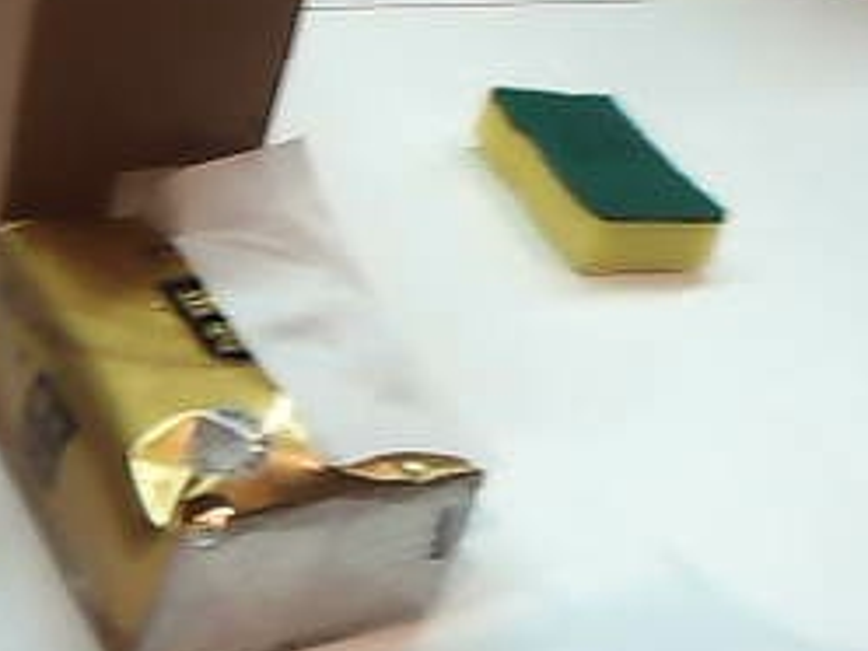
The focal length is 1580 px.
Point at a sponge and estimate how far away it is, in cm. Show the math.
Position in the image: (614, 204)
Endpoints: (495, 88), (681, 269)
Apparent span = √((681 - 495)² + (269 - 88)²) = 260 px
Physical span ≈ 11.8 cm
Distance from the camera = focal length · physical span / apparent span = 1580 · 11.8 / 260 = 71.7 cm
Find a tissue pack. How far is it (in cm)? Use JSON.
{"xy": [215, 540], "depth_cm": 39.6}
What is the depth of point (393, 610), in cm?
45.5
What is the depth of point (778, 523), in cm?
54.7
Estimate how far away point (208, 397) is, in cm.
42.2
